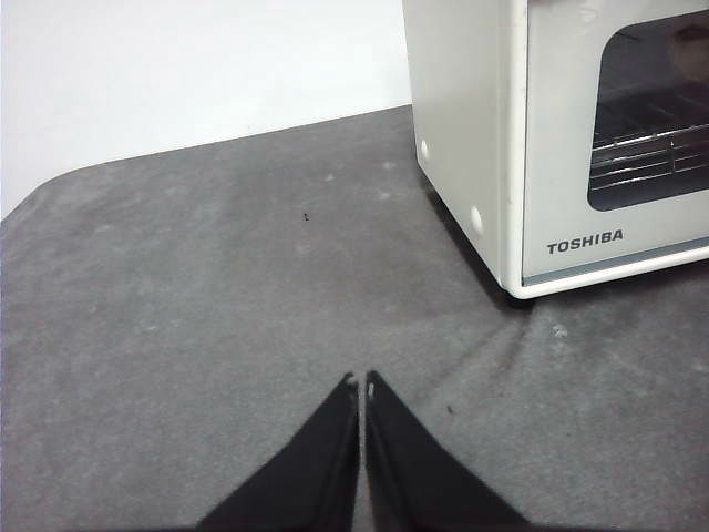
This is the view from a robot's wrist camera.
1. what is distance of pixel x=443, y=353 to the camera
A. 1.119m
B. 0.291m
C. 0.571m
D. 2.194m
B. 0.291m
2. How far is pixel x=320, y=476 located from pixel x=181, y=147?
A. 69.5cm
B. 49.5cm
A. 69.5cm
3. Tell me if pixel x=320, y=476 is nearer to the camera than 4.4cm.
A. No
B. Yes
A. No
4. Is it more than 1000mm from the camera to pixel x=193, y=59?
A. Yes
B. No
B. No
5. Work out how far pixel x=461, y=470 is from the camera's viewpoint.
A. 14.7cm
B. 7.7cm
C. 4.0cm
B. 7.7cm
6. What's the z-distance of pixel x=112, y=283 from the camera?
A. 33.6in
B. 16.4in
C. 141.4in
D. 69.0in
B. 16.4in
